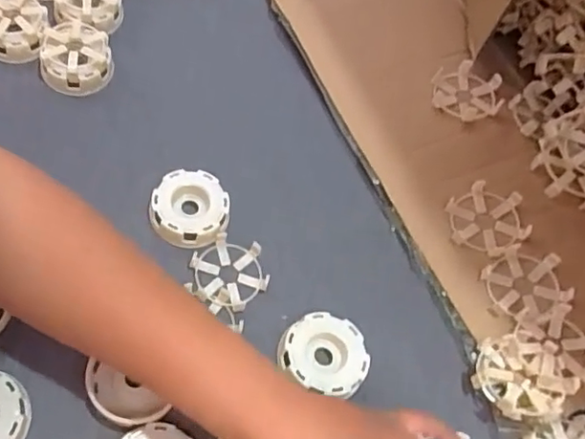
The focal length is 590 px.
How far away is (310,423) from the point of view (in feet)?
1.038

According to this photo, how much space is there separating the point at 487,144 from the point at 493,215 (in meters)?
0.075

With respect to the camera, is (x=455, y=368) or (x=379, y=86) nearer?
(x=455, y=368)

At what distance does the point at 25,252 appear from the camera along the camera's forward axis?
0.316 m

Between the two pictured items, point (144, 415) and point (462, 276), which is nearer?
point (144, 415)

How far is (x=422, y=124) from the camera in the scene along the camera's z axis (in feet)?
1.878

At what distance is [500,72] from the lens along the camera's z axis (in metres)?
0.596

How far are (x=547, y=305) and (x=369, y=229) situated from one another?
151 millimetres

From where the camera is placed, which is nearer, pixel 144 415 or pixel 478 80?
pixel 144 415

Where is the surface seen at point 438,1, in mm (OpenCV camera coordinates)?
(146, -224, 654)

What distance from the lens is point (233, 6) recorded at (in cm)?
65.1

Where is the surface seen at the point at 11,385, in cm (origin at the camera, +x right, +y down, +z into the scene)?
(-19.4, 11.5, 37.8)

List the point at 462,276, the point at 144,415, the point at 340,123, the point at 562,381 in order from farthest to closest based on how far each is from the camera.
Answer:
1. the point at 340,123
2. the point at 462,276
3. the point at 562,381
4. the point at 144,415

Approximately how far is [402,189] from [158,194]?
215 mm

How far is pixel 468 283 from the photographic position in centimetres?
50.9

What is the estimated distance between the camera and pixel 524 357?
474 mm

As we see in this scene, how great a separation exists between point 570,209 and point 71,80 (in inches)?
17.85

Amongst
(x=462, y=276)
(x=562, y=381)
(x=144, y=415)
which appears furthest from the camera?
(x=462, y=276)

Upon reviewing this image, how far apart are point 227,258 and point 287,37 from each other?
0.258 meters

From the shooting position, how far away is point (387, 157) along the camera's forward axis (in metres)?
0.555

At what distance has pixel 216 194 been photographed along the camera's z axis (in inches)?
19.61

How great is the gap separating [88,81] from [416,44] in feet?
1.063

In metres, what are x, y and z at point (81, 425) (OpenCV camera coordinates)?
(-0.169, 0.166, 0.447)
